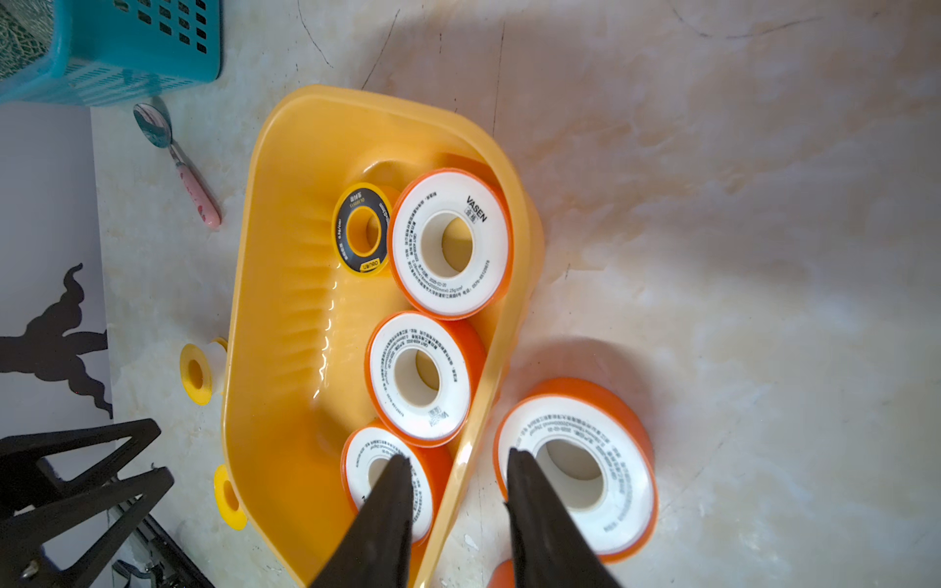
[INFO] the orange-rimmed VASEN tape roll located at (586,439) forward separation from the gripper tips along the approach axis: 1.6 inches
[INFO] the yellow sealing-tape roll located at (201,360) L/R of the jaws: Left
[INFO] the orange-rimmed VASEN tape roll located at (586,439) offset from gripper (L/R): Right by 2.2 inches
[INFO] the yellow sealing-tape roll located at (201,360) offset from the fingertips along pointing direction: 7.4 inches
